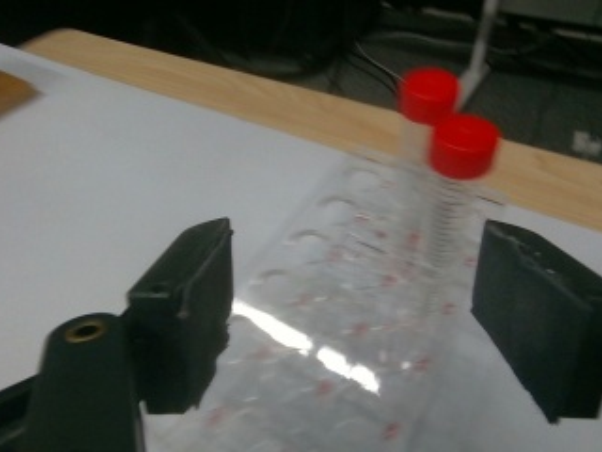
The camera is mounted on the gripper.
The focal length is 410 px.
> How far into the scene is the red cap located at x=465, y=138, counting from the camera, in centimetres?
Looks like 12.1cm.
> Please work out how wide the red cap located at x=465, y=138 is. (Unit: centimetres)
About 1.8cm, judging by the image.
